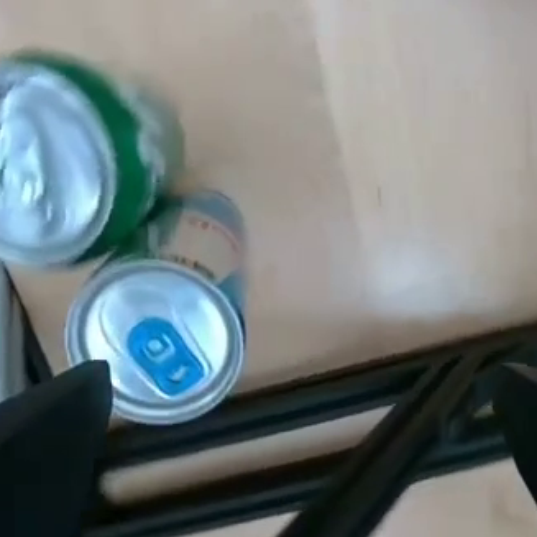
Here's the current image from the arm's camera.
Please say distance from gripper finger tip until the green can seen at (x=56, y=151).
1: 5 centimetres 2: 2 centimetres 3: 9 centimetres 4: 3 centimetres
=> 3
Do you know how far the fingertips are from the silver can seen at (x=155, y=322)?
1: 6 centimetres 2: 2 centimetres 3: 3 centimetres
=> 1
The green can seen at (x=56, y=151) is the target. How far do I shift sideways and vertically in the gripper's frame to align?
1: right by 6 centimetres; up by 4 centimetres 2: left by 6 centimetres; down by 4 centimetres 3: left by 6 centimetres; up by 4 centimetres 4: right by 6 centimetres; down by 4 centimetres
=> 3
